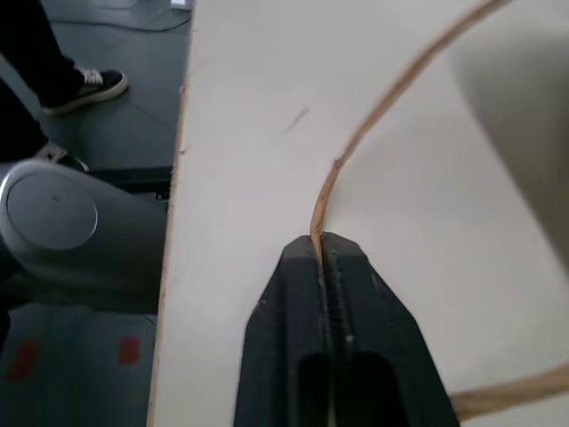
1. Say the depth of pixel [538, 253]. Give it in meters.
Approximately 0.108 m
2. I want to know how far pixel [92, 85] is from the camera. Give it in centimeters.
Approximately 110.0 cm
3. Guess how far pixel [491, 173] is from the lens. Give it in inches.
Approximately 4.7 in
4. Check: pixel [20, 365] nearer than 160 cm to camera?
Yes
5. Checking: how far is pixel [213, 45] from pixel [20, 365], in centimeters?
Approximately 93.1 cm
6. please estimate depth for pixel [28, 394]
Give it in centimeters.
Approximately 75.9 cm
